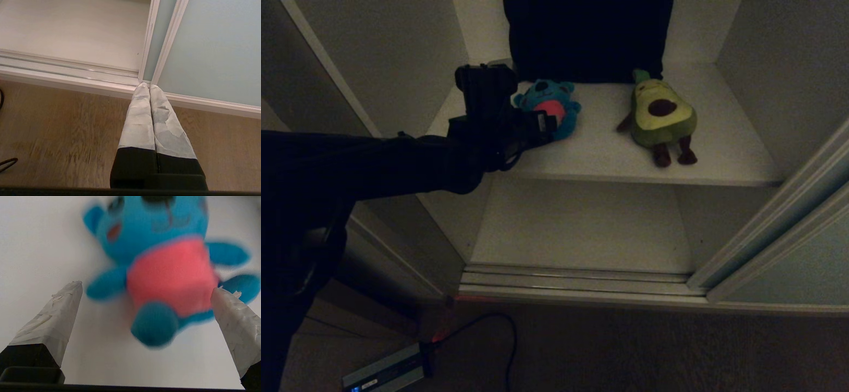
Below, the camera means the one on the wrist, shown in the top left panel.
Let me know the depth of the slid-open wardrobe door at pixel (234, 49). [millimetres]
445 millimetres
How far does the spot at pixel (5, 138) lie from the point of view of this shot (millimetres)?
655 millimetres
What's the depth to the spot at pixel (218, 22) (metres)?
0.381 metres
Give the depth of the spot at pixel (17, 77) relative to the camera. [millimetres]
729 millimetres
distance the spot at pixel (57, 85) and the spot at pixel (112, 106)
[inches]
9.8 inches
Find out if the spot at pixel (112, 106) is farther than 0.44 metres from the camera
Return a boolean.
true
